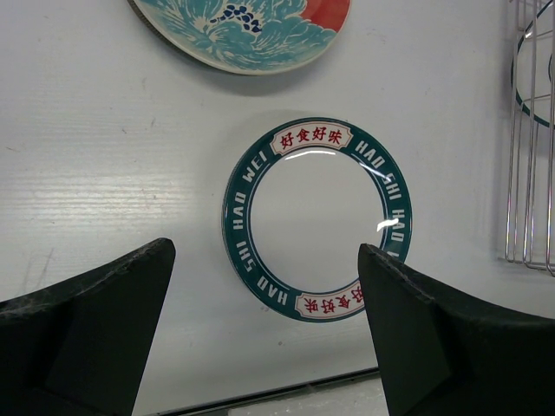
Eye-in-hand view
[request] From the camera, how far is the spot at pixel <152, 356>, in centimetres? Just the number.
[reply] 30.8
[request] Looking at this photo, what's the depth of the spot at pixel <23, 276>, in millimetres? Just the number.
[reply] 280
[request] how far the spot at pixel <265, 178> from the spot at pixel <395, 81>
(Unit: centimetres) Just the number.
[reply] 20.2
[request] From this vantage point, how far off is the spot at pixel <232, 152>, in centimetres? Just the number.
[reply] 33.7
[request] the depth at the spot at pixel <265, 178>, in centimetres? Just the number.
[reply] 34.1
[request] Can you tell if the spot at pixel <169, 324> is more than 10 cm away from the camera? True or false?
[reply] true
